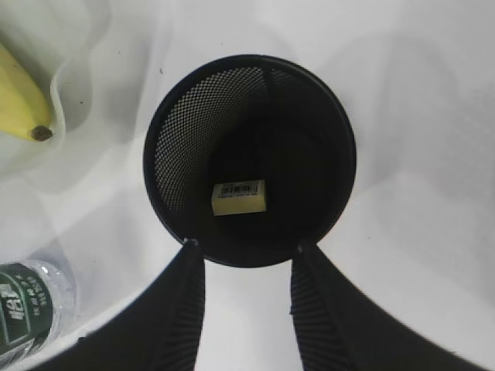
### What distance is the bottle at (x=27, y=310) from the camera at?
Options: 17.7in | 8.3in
8.3in

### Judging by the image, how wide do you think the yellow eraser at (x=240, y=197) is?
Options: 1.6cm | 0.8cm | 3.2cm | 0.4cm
3.2cm

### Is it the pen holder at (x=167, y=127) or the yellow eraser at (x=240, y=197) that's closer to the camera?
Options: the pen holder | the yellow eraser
the pen holder

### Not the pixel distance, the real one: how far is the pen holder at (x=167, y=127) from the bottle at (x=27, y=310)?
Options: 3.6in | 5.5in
5.5in

